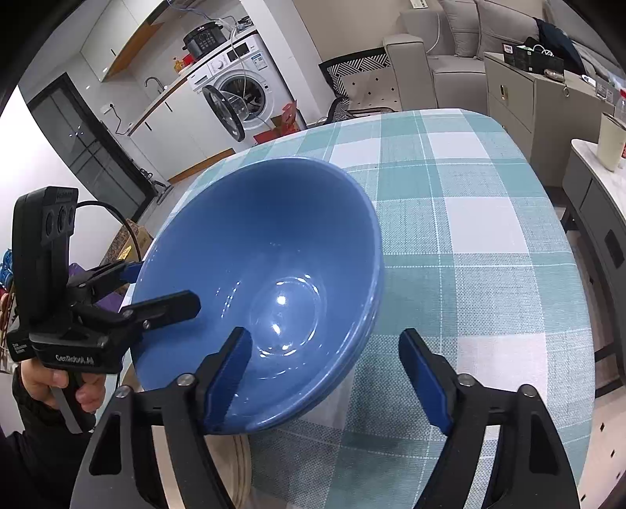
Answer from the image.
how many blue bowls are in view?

Just one

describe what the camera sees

A gripper held over a table with a checked cloth, next to a tilted blue bowl held by a second hand-held gripper, with a washing machine and sofa in the background.

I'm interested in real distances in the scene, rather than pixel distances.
So how far is pixel (491, 184) from pixel (360, 66)? A rough figure will do.

1851mm

Tell me whether the beige plate at (238, 466) is closer to the camera than pixel (381, 89). Return a boolean.

true

Please determine whether pixel (209, 296) is closer to the camera than pixel (491, 184). Return a boolean.

true

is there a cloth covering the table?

Yes, a checked cloth covers it.

Compute the depth of pixel (519, 248) in camera coordinates. A rough figure will do.

162mm

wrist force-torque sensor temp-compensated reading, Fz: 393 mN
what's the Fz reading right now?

Fz is reading 393 mN.

